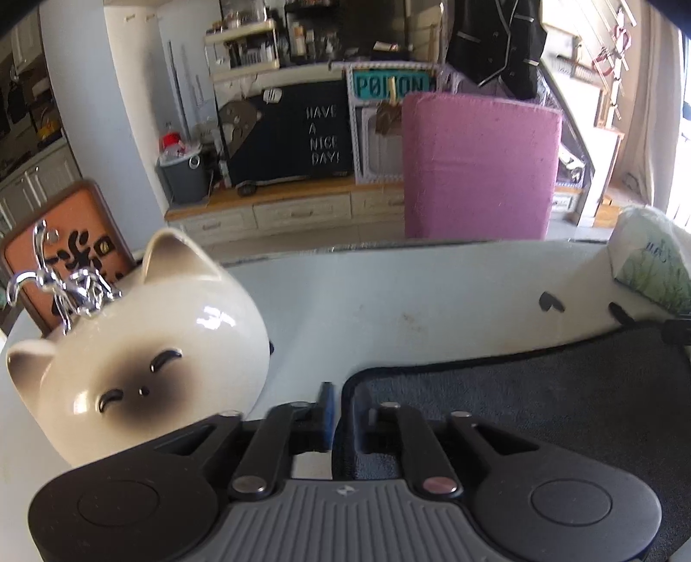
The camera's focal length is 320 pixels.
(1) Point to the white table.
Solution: (389, 303)
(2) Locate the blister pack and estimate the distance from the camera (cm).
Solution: no blister pack in this image
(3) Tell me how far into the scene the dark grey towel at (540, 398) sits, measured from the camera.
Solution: approx. 18.4 centimeters
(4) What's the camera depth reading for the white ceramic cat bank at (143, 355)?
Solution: approx. 12.9 centimeters
